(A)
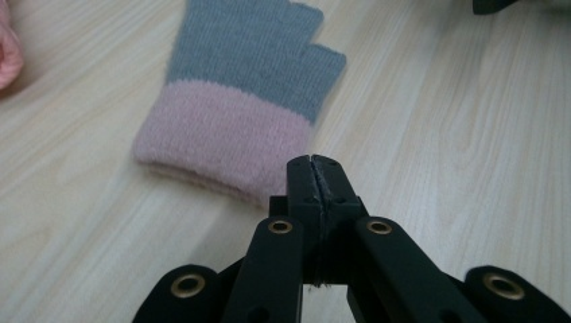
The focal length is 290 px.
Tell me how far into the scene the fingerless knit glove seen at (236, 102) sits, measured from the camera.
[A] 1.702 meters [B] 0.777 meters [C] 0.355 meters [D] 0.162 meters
D

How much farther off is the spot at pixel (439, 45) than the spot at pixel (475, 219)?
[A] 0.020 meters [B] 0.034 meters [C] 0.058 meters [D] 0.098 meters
C

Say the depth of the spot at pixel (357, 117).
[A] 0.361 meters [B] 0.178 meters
B

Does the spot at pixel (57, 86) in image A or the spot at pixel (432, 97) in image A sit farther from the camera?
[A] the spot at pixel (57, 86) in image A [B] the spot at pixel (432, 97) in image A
B

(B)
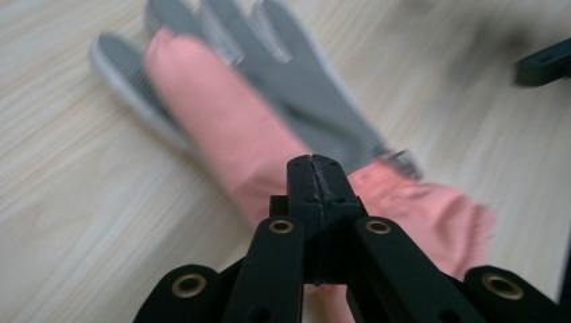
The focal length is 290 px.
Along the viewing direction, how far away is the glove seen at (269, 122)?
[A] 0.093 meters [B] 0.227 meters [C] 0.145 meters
C

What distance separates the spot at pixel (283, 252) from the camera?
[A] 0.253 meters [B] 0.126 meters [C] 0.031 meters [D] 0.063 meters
D

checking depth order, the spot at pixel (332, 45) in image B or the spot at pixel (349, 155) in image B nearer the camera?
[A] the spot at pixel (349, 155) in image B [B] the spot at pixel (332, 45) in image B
A

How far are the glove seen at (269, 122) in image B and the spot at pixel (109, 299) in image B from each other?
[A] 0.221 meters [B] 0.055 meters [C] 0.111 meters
C

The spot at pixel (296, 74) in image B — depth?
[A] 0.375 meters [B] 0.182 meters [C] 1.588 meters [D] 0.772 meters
B

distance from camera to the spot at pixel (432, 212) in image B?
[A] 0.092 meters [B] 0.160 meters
B

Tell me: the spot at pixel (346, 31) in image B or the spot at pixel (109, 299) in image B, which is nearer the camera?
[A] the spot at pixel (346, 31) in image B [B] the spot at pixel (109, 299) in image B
B

